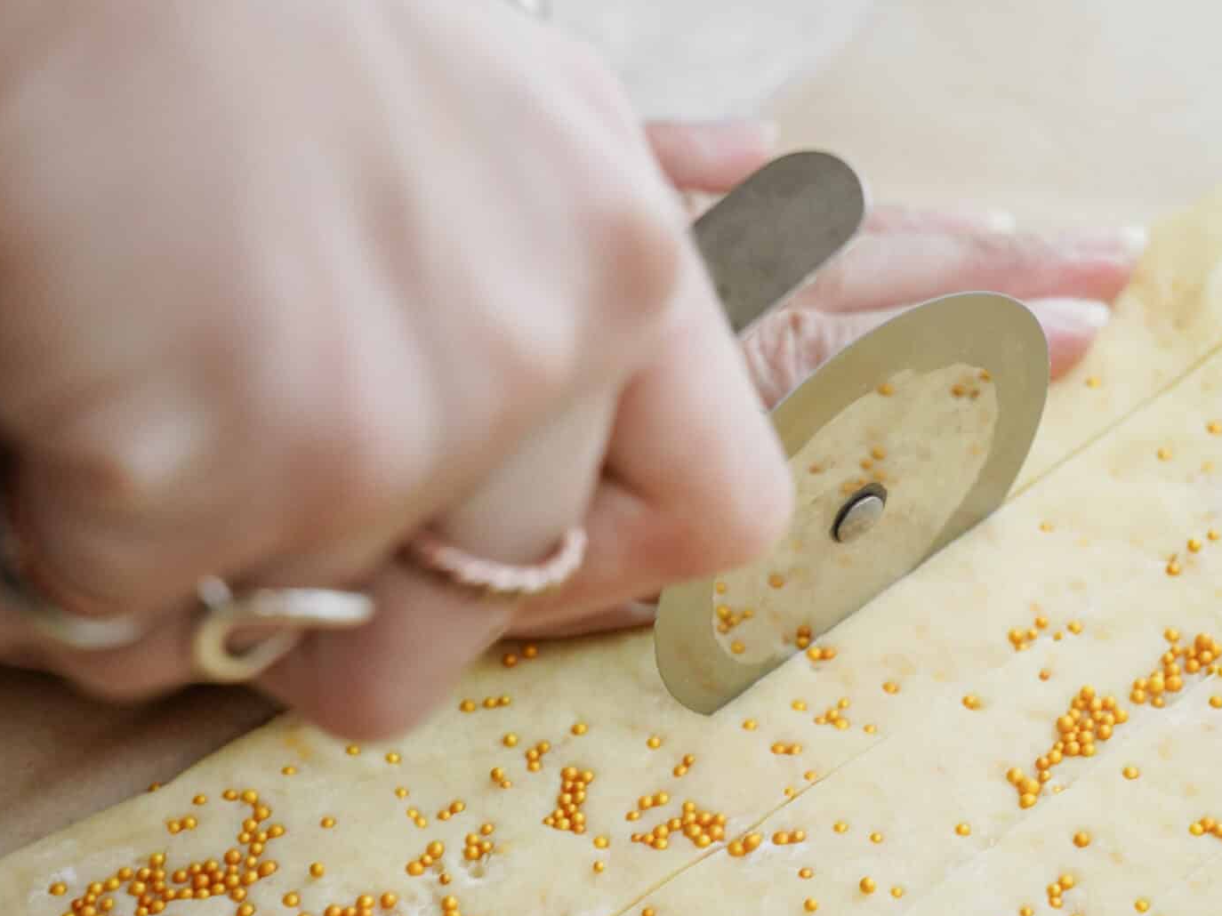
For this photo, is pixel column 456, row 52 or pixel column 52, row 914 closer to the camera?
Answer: pixel column 456, row 52
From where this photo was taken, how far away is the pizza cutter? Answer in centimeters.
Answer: 40.2 cm
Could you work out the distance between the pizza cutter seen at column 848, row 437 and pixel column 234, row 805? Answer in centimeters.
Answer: 11.1 cm
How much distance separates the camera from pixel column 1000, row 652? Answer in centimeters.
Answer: 42.7 cm
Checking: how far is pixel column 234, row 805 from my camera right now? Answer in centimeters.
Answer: 41.3 cm
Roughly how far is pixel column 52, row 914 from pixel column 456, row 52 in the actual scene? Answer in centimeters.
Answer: 17.6 cm
